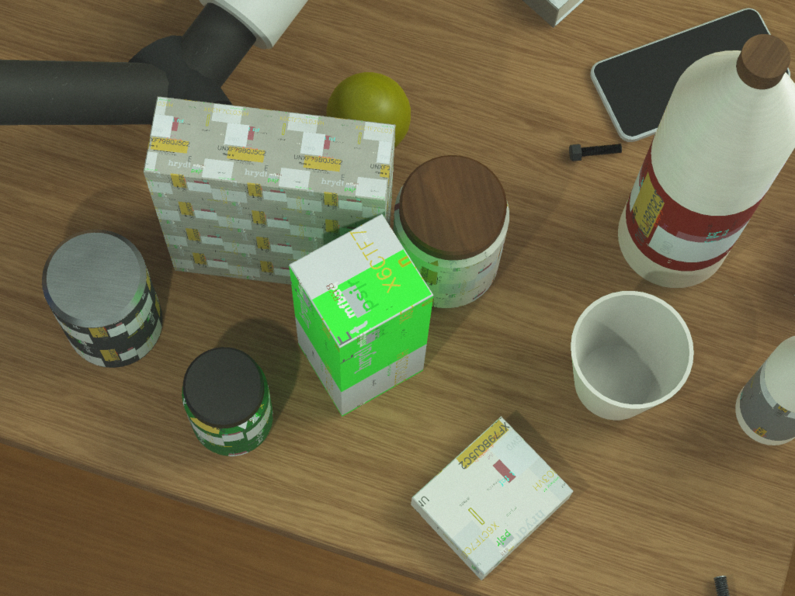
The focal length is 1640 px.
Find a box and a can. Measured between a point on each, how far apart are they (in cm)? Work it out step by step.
Box: pixel (361, 313), depth ≈ 107.6 cm
Can: pixel (102, 298), depth ≈ 115.2 cm
Offset in the image plane ≈ 18.4 cm
Depth offset = 115.2 - 107.6 = 7.6 cm
Total distance = sqrt(offset in the image plane^2 + depth offset^2) = sqrt(18.4^2 + 7.6^2) = 19.9 cm
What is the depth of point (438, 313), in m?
1.27
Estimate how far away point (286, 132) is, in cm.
109.9
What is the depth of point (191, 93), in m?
1.22
